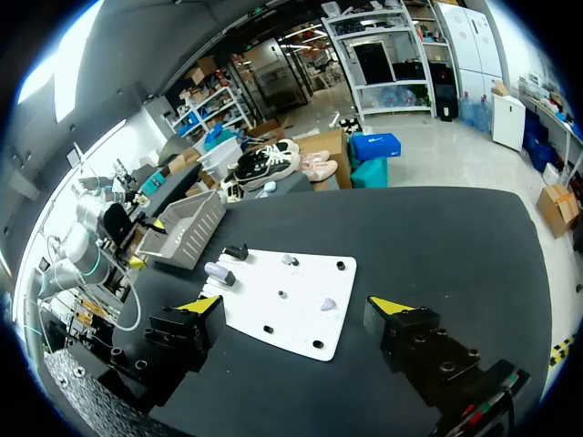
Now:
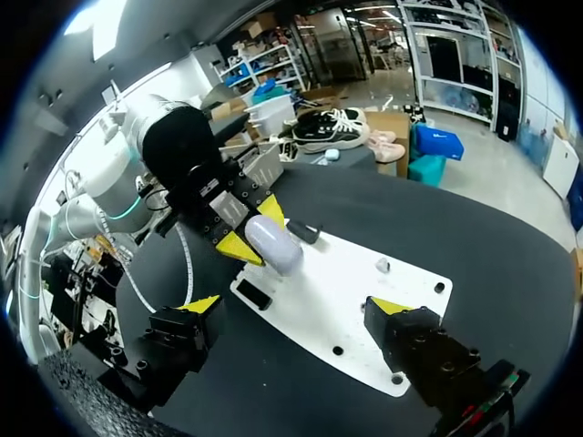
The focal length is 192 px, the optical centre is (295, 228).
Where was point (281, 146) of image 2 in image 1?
[230, 189]
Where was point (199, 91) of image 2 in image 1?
[156, 145]
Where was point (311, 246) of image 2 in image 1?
[243, 261]
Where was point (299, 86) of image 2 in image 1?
[245, 124]
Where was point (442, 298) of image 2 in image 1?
[347, 273]
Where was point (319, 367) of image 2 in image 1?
[260, 347]
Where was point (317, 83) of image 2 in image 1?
[262, 118]
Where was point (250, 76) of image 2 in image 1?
[199, 123]
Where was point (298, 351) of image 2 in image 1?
[245, 338]
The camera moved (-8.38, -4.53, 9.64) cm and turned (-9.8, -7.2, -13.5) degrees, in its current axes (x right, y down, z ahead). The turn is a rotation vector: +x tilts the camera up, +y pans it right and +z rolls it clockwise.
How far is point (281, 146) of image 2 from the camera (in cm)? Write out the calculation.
Match in image 1: (230, 189)
Lens distortion: too large to triangulate
Depth by eye ~ 84.0 cm
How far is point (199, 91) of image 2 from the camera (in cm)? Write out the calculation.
Match in image 1: (156, 145)
Lens distortion: too large to triangulate
Depth by eye ~ 348.3 cm
